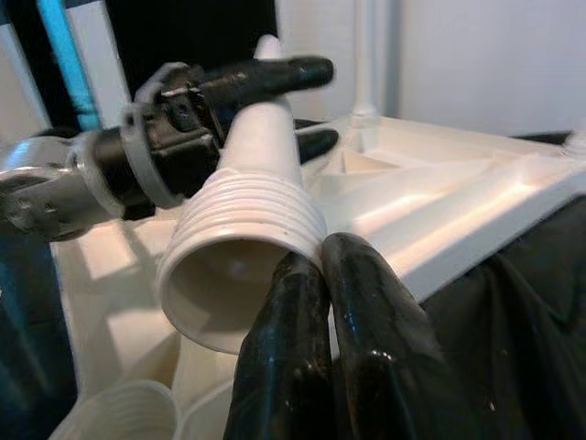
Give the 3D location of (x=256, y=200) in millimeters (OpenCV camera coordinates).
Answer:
(-9, -4, 94)

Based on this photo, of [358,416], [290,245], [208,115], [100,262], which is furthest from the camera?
[100,262]

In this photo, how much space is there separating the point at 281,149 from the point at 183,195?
0.275ft

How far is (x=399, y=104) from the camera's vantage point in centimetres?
69.3

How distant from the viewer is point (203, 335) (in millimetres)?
103

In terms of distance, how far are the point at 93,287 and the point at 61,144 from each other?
4.47 inches

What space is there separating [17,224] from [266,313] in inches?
8.05

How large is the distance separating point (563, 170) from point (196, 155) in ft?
1.211

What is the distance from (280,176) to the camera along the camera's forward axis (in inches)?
4.25

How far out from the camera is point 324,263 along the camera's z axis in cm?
8.5

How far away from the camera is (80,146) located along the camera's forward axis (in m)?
0.204

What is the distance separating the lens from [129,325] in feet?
0.791

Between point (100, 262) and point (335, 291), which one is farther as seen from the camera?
point (100, 262)

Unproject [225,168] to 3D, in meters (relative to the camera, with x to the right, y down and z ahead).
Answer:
(-0.021, -0.015, 0.117)

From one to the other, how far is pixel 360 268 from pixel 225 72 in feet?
0.496

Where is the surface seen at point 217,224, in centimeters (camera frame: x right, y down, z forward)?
(-1.8, 0.2, 8.8)

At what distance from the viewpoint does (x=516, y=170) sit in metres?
0.368

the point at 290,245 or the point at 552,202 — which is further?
the point at 552,202

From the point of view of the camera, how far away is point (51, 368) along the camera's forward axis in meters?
0.204

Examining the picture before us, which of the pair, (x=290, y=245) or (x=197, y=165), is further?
(x=197, y=165)

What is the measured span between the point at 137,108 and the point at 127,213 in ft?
0.202

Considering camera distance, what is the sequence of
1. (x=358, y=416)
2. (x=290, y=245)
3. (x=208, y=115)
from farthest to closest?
(x=208, y=115) → (x=290, y=245) → (x=358, y=416)

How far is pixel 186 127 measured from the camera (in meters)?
0.192
